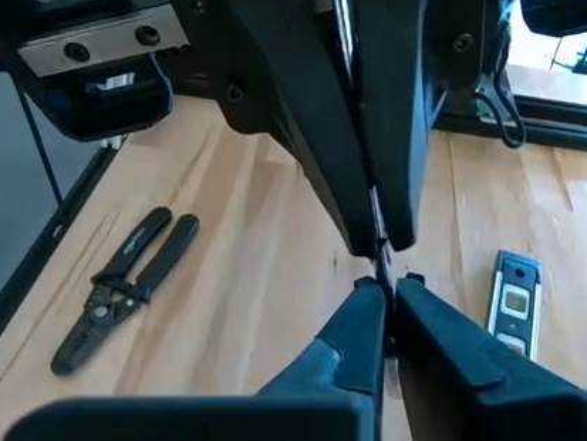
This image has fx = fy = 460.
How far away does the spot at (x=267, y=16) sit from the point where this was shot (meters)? It's roughly 0.092 metres from the lens.
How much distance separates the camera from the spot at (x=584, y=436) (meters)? Maybe 0.033 metres.
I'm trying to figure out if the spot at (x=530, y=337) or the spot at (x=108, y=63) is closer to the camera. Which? The spot at (x=108, y=63) is closer.
